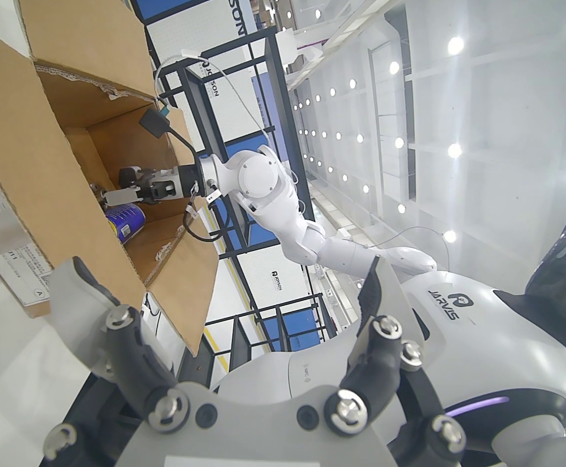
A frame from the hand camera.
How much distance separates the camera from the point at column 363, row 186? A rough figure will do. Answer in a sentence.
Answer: Seen from the camera, the point at column 363, row 186 lies at a depth of 660 centimeters.
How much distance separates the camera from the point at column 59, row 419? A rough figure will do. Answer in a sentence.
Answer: Seen from the camera, the point at column 59, row 419 lies at a depth of 23 centimeters.
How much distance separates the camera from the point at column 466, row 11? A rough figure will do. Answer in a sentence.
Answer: Seen from the camera, the point at column 466, row 11 lies at a depth of 378 centimeters.
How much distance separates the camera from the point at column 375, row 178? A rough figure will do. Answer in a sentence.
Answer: Seen from the camera, the point at column 375, row 178 lies at a depth of 613 centimeters.
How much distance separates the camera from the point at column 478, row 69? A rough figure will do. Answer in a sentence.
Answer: Seen from the camera, the point at column 478, row 69 lies at a depth of 397 centimeters.
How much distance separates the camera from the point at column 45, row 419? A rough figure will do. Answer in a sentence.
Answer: Seen from the camera, the point at column 45, row 419 lies at a depth of 22 centimeters.
